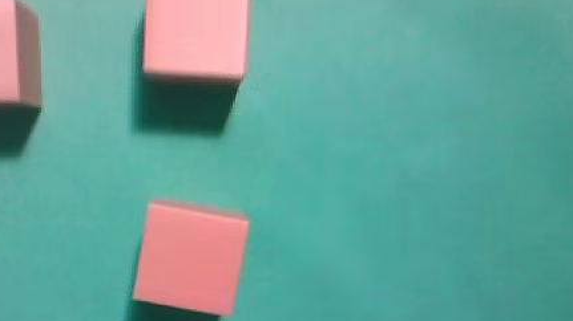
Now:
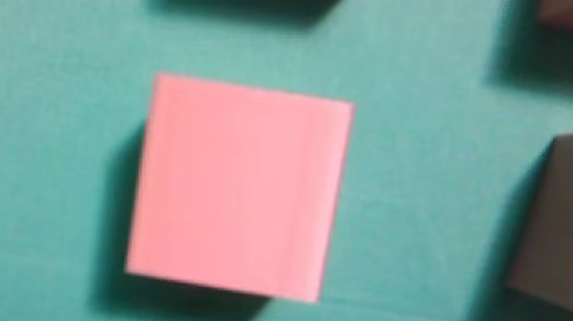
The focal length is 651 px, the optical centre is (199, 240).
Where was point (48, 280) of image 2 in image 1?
out of view
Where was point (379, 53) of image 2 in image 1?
out of view
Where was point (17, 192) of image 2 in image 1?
out of view
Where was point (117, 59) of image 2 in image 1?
out of view
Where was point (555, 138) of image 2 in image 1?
out of view
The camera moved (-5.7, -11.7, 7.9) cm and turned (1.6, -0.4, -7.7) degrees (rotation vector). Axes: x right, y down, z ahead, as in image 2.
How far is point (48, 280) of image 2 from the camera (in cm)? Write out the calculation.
In image 1: out of view, so can't triangulate
Depth by eye ~ 13.0 cm
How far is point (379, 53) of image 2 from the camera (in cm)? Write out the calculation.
In image 1: out of view, so can't triangulate
Depth by eye ~ 12.4 cm
